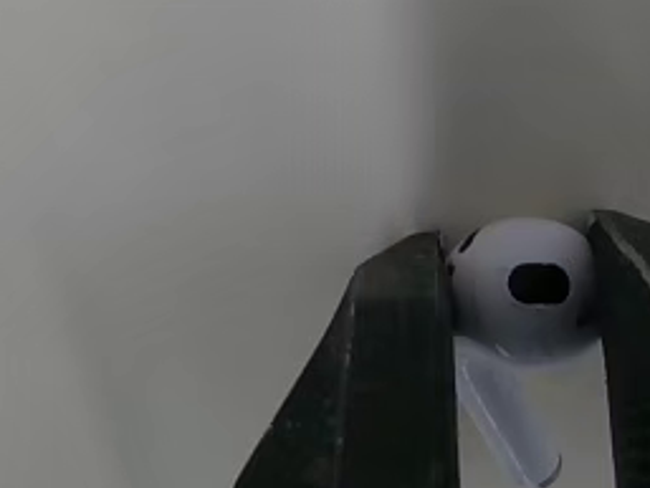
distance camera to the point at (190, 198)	9.9 centimetres
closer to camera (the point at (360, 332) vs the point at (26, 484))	the point at (360, 332)
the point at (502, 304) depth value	9.2 centimetres
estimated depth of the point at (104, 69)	9.2 centimetres
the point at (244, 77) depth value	9.2 centimetres
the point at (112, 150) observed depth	9.6 centimetres
